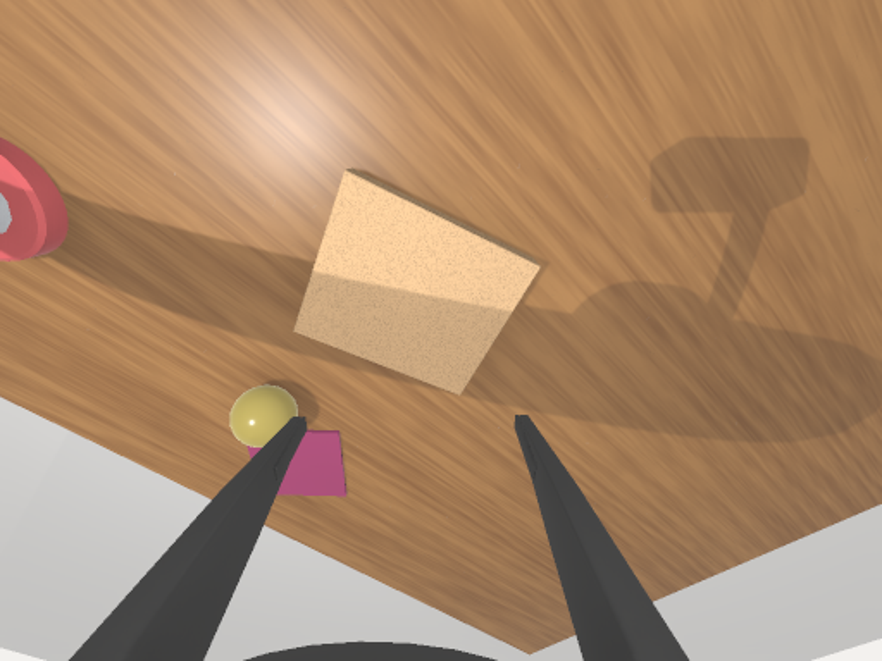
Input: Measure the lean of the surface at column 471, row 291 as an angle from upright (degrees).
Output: 90 degrees
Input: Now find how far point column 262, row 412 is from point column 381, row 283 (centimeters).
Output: 16 centimetres
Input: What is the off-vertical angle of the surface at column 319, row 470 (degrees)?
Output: 90 degrees
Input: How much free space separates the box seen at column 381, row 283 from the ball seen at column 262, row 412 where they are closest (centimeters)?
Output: 7 centimetres
